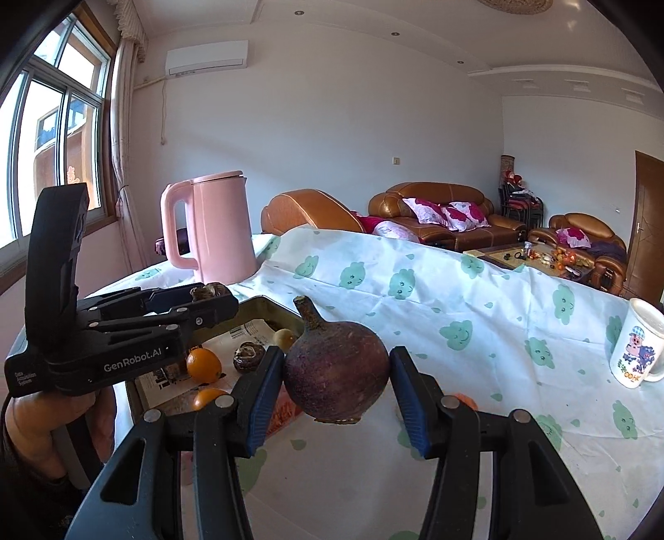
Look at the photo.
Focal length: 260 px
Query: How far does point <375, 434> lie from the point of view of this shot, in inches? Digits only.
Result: 7.3
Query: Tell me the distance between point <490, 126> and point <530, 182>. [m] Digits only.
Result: 1.158
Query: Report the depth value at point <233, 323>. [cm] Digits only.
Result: 30.3
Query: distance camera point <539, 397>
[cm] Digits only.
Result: 17.7
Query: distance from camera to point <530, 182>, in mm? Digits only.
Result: 3080
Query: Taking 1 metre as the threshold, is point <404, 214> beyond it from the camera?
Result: Yes
